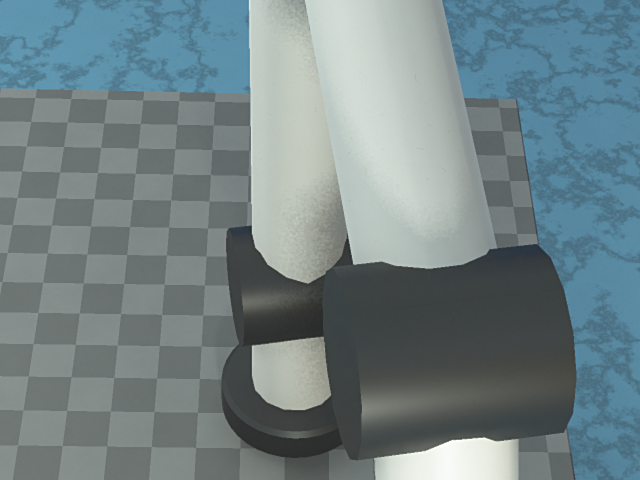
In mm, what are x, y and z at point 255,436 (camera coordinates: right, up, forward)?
(-54, -165, 1306)

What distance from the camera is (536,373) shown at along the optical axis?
2.402 ft

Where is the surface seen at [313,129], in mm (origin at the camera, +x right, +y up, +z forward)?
(-5, 79, 1109)

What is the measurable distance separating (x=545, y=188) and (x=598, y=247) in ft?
0.50

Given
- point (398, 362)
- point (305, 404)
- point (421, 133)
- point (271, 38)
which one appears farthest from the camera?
point (305, 404)

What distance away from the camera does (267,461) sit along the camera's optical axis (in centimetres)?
131.4

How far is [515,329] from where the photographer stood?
0.73 meters

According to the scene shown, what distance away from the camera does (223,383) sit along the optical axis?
133.0 centimetres

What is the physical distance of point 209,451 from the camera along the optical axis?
131.9 centimetres

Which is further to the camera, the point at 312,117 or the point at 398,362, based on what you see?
the point at 312,117

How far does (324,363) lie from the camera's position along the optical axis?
127.8 centimetres

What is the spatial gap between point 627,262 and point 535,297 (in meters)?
1.79

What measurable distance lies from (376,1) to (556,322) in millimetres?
196

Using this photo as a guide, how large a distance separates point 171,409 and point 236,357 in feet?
0.24

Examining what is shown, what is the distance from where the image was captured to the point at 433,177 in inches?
30.31

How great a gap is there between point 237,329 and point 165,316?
0.18 metres

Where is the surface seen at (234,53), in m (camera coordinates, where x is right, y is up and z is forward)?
(-0.155, 0.338, 2.821)

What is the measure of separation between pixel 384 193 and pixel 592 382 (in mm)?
1602

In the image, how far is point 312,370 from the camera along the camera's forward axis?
50.26 inches

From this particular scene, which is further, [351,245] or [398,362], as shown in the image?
[351,245]

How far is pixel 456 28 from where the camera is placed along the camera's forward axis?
289.7cm

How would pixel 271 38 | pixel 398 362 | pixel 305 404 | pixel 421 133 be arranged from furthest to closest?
pixel 305 404 → pixel 271 38 → pixel 421 133 → pixel 398 362

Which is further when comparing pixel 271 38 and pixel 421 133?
pixel 271 38
